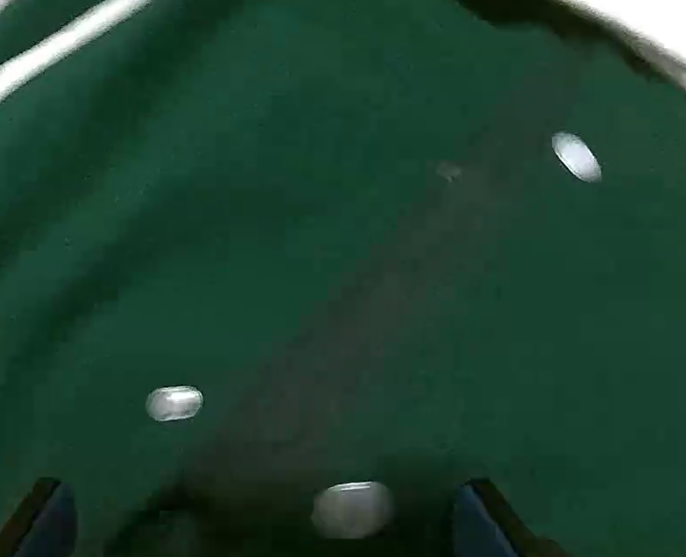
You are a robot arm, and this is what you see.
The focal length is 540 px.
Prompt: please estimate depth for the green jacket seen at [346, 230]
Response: 174 mm

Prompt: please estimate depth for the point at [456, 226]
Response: 179 mm

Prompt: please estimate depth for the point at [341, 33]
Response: 195 mm

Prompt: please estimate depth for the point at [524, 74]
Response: 207 mm

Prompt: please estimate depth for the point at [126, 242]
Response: 159 mm

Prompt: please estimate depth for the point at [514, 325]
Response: 168 mm

